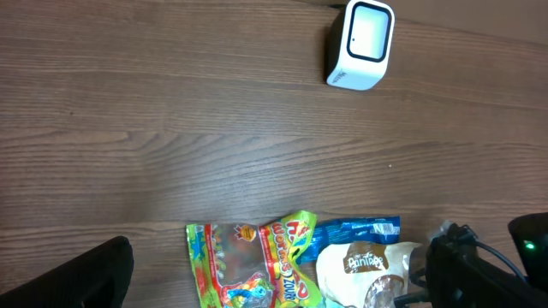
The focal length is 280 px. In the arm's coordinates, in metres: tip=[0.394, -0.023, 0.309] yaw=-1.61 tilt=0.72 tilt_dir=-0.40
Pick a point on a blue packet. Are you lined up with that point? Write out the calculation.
Blue packet: pixel (378, 229)
Spot straight below the gripper: (207, 222)
Gap right in the image ≈ 0.256 m
Gap up in the image ≈ -0.011 m
Image right, in the arm's axes = (cos(yaw), sin(yaw)) = (cos(-1.61), sin(-1.61)) = (-0.039, -0.999)
Image up, in the arm's axes = (-sin(yaw), cos(yaw)) = (0.999, -0.039)
Move = gap right × image right + gap up × image up = 0.256 × (-0.039, -0.999) + (-0.011) × (0.999, -0.039) = (-0.021, -0.255) m
Goal = tip + move = (0.394, -0.023) + (-0.021, -0.255) = (0.373, -0.278) m
Length of the move = √((-0.021)² + (-0.255)²) = 0.256 m
Lined up (within 0.02 m)? 0.256 ≥ 0.02, so no
